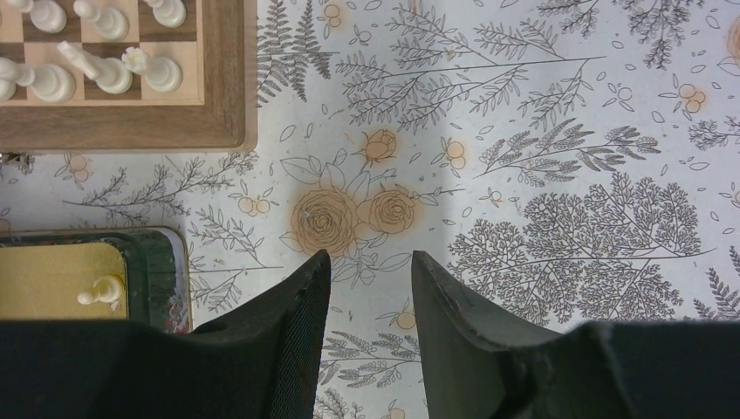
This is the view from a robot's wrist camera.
Q: Distance of point x=104, y=159 from the lens?
A: 22.6 centimetres
Q: Distance of point x=462, y=85 from the lens?
A: 22.3 centimetres
Q: Distance of the tablecloth at x=542, y=175 from the lens?
A: 22.6 centimetres
Q: Distance of point x=20, y=233 from the lens?
A: 22.7 centimetres
Q: Distance of point x=147, y=250 from the lens?
A: 18.8 centimetres
Q: Distance of point x=291, y=359 from the lens?
A: 7.8 centimetres
Q: Could you estimate how far point x=103, y=66 is from the camera?
A: 18.2 centimetres
Q: distance from camera to point x=479, y=307?
A: 8.9 centimetres
